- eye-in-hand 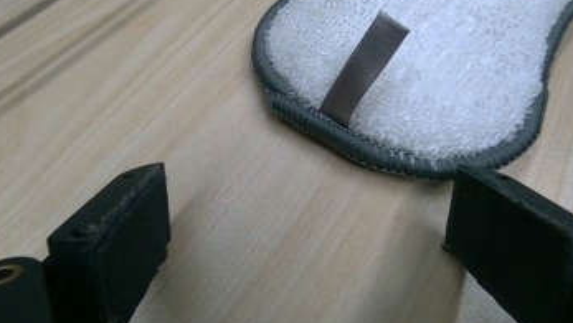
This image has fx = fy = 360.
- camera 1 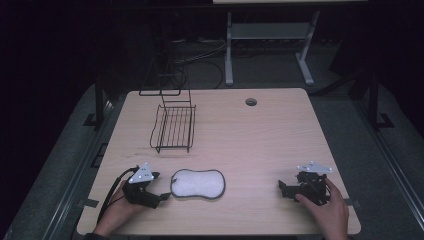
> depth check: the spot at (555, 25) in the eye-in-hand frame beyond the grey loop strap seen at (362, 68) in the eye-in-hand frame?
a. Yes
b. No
a.
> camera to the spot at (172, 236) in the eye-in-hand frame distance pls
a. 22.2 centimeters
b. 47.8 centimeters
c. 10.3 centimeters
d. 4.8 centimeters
c.
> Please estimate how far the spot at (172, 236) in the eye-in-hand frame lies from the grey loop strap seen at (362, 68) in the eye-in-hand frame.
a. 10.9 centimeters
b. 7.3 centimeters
b.
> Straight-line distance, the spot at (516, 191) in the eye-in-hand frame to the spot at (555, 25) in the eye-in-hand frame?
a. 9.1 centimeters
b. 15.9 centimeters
a.
